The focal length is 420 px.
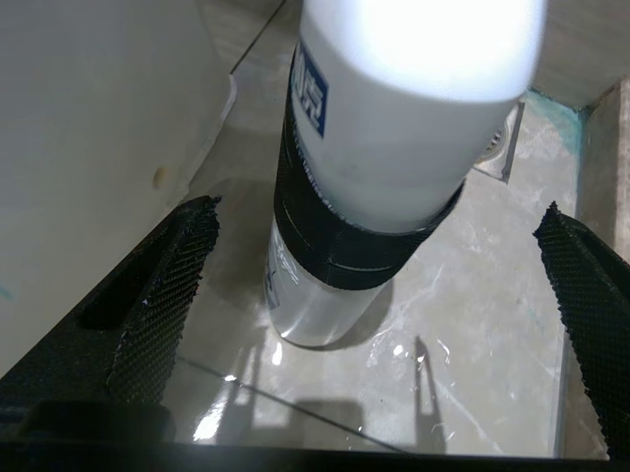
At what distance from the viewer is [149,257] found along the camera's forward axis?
93mm

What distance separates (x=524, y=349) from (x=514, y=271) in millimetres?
57

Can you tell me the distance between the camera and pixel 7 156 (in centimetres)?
16.1

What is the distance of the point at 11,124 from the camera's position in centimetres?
15.6

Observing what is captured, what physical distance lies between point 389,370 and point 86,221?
190mm

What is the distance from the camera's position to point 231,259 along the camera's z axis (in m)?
0.28

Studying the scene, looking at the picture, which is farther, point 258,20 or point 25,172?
point 258,20

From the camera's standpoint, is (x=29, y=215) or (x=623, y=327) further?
(x=29, y=215)

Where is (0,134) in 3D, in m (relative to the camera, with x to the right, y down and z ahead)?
(-0.110, -0.036, 0.154)

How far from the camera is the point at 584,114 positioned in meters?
0.39

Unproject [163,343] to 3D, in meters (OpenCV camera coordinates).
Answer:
(-0.031, 0.022, 0.088)

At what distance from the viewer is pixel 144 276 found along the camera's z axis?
90mm

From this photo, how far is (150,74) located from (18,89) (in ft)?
0.25

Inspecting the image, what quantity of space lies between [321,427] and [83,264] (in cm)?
15.8

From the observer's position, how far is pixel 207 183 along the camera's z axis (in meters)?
0.30

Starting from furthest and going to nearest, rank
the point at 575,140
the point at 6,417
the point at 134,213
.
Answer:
1. the point at 575,140
2. the point at 134,213
3. the point at 6,417

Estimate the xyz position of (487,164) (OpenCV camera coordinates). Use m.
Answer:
(0.144, -0.060, 0.345)

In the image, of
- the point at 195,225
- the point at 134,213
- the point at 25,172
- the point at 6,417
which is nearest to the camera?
the point at 6,417

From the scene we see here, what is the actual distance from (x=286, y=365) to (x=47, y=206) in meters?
0.15

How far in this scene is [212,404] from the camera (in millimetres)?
242

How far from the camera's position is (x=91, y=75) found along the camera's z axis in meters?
0.18

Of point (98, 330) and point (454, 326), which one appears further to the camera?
point (454, 326)
